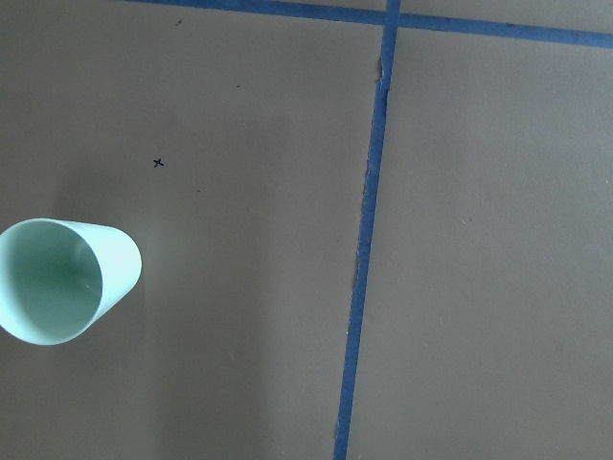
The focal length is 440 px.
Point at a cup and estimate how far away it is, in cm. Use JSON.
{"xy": [67, 270], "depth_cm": 33.4}
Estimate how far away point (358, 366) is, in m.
0.35
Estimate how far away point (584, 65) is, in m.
0.33
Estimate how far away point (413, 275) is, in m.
0.34
